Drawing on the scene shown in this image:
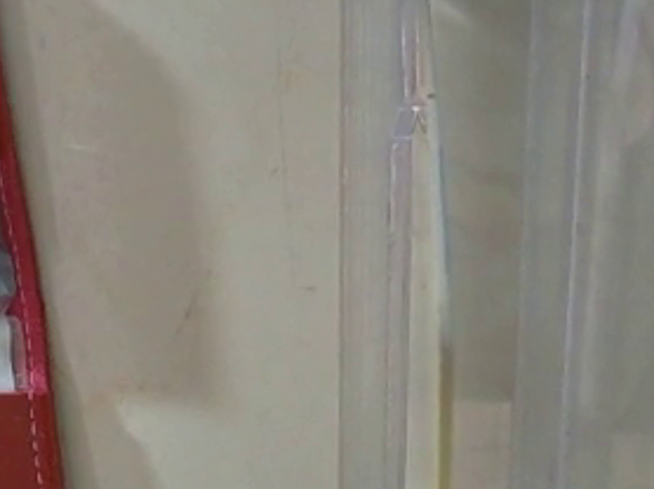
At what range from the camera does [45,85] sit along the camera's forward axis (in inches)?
6.40

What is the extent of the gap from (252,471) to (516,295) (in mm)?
58

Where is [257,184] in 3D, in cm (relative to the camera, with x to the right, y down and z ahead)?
(-1.1, -1.0, 15.6)

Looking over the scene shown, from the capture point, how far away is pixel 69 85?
0.16 m

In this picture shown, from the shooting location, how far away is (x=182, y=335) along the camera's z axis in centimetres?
16.6

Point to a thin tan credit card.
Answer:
(443,313)

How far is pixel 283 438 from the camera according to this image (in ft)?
0.54

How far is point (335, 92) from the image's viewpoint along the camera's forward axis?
0.15 m

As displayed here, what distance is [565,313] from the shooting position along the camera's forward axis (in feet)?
0.48

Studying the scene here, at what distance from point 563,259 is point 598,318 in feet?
0.04

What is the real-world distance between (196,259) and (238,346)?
1.7 centimetres

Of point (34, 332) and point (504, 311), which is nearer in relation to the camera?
point (504, 311)

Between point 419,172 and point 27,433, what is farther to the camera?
point 27,433

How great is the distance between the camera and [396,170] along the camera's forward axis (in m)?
0.15

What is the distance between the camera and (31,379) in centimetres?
17.2

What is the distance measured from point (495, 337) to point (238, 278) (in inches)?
1.76

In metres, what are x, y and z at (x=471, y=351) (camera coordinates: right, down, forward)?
(0.024, 0.018, 0.150)

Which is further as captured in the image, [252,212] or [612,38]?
[252,212]
